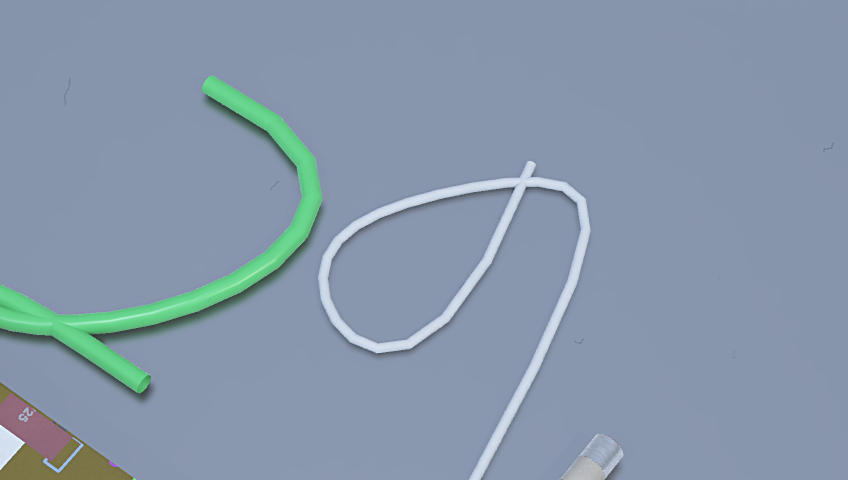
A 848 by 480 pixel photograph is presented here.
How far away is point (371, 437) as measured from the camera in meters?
0.686

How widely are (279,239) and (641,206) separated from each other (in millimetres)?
119

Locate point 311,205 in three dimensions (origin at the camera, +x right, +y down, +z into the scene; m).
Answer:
(-0.037, -0.011, 0.720)

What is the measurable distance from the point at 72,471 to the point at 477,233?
0.512ft

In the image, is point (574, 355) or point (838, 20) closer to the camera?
point (574, 355)

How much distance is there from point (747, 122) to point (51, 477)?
260mm

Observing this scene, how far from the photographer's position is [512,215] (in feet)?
2.368

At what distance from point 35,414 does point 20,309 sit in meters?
0.052

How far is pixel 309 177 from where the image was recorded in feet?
2.379

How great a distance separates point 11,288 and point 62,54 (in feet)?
0.301

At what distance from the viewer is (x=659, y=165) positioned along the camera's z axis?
73.3cm

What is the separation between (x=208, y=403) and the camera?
0.693m

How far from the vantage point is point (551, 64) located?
2.471ft

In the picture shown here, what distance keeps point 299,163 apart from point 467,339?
8.3 centimetres

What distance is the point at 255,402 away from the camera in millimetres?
693

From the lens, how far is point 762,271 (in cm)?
71.2

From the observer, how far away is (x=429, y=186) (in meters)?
0.730

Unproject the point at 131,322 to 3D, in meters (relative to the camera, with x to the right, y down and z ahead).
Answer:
(-0.093, 0.026, 0.701)

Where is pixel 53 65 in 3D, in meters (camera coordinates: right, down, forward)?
(-0.127, -0.060, 0.757)

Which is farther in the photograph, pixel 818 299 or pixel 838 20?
pixel 838 20
